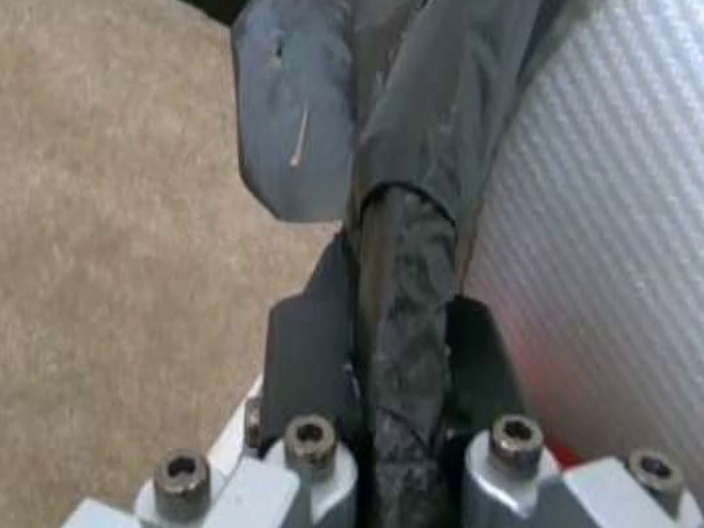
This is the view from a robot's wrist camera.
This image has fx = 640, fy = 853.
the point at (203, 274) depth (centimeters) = 65.1
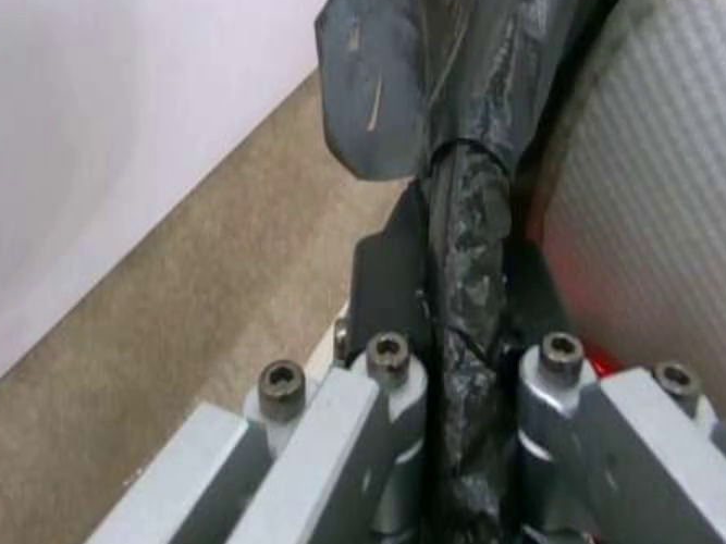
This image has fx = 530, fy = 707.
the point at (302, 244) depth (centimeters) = 76.7
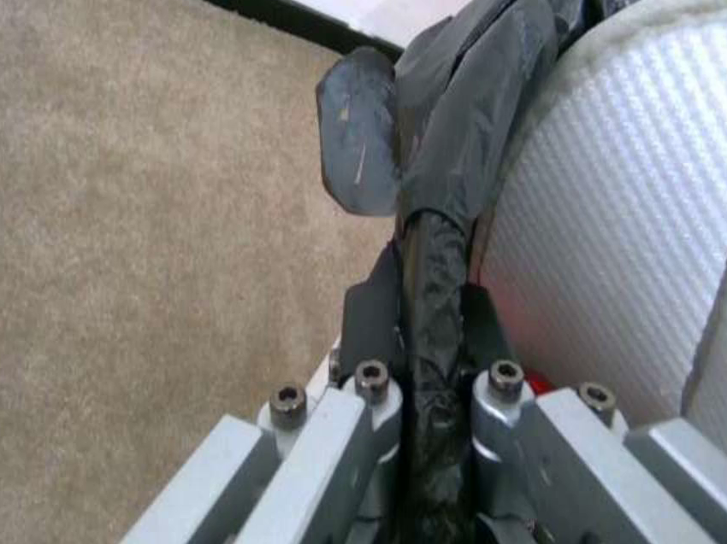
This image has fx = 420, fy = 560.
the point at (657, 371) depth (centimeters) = 13.5
